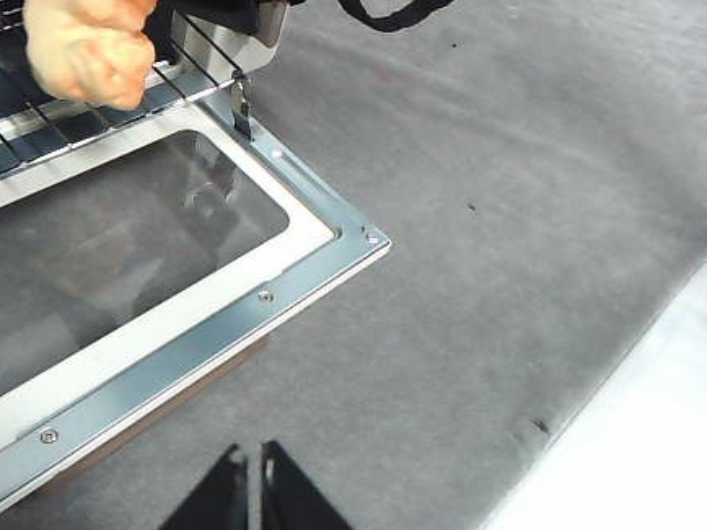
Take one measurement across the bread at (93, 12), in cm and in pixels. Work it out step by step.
True size ≈ 4.9 cm
Edge pixels: (23, 11), (150, 14)
Size in the image = sqrt((150 - 23)^2 + (14 - 11)^2) = 127 px
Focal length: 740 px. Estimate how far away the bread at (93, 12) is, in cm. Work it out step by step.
Depth = focal length * true size / size in the image = 740 * 4.9 / 127 = 28.6 cm
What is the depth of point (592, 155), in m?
0.57
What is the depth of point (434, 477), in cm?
37.0
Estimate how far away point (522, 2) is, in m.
0.69
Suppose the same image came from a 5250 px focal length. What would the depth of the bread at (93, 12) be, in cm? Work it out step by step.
Depth = focal length * true size / size in the image = 5250 * 4.9 / 127 = 202.6 cm
